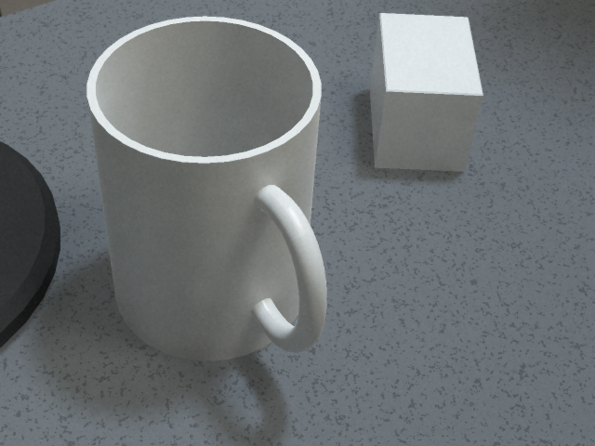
Query: whats closer to the camera the block or the mug
Result: the mug
Query: The mug width?
Result: 7.9 cm
